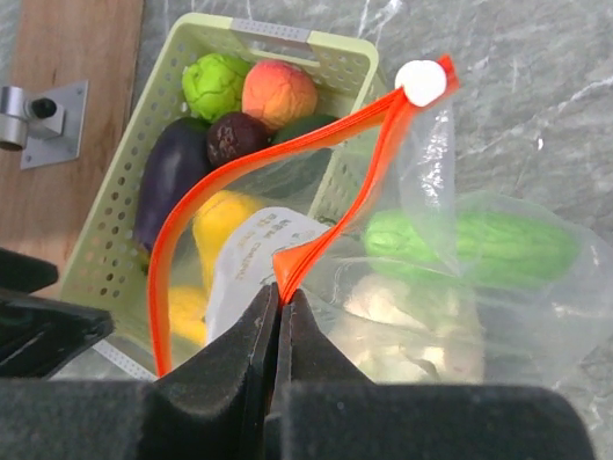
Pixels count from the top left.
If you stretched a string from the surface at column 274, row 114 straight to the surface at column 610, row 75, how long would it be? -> About 10.0 inches.
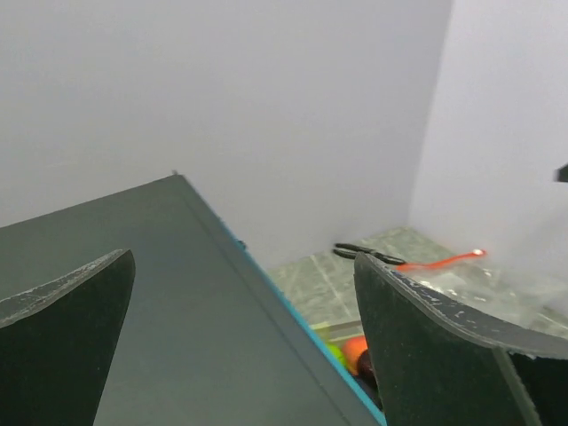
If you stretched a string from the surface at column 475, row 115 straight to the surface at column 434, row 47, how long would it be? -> About 7.1 inches.
